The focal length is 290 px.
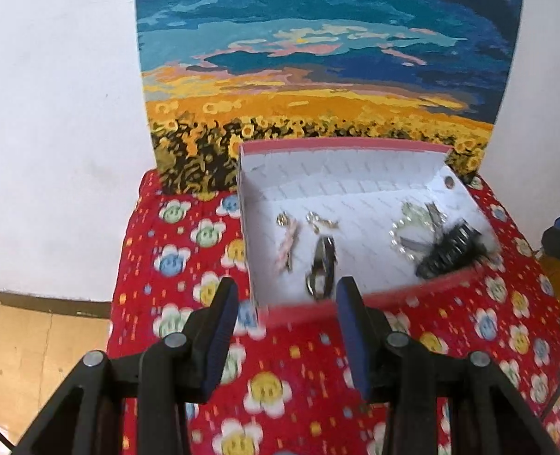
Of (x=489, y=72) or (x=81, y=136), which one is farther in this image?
(x=81, y=136)

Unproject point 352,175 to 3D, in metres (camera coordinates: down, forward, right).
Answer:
(-0.066, 0.346, 0.091)

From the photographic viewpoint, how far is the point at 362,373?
7.1 centimetres

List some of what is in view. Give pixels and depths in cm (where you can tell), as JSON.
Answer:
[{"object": "box", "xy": [289, 315], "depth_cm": 22.9}, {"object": "floor", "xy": [3, 352]}]

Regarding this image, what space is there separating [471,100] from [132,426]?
54.0 cm

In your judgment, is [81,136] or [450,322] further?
[81,136]

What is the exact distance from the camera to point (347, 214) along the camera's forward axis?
0.341 meters

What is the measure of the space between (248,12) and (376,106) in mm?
183

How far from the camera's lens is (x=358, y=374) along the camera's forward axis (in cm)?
7.5

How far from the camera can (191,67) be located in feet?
0.816

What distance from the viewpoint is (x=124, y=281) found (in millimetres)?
265

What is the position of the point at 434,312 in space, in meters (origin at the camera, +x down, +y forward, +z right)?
(0.091, 0.257, 0.162)

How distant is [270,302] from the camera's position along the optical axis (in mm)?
261

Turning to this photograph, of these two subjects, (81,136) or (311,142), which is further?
(81,136)

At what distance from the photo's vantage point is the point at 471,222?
0.307m

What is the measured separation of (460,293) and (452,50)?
0.297 metres

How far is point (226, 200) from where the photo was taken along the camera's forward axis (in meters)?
0.350

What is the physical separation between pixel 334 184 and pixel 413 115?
14.1 cm
